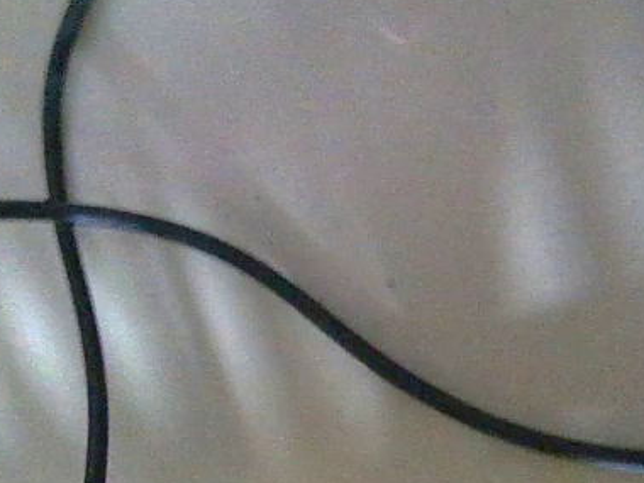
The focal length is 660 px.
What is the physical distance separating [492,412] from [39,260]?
81mm

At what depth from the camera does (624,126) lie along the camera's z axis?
0.315 feet

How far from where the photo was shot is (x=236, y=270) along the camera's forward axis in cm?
10.9

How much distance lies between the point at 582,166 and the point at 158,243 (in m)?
0.07

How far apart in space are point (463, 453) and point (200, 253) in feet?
0.17

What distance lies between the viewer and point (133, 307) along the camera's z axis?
4.46 inches

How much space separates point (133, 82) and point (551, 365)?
0.08 meters

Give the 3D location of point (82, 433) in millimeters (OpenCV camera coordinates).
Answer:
(-42, 34, 115)

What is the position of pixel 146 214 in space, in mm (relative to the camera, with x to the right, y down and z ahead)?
(-30, -4, 113)

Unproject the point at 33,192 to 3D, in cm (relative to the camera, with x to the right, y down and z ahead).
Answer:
(-5.1, -0.8, 11.8)

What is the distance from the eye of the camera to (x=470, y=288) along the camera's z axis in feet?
0.33

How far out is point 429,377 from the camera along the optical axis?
0.10m

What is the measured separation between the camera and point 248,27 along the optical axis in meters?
0.11

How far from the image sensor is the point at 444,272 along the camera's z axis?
101mm

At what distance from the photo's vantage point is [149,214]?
113 millimetres

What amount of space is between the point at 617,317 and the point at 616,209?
16 millimetres

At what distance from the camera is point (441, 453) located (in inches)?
3.97
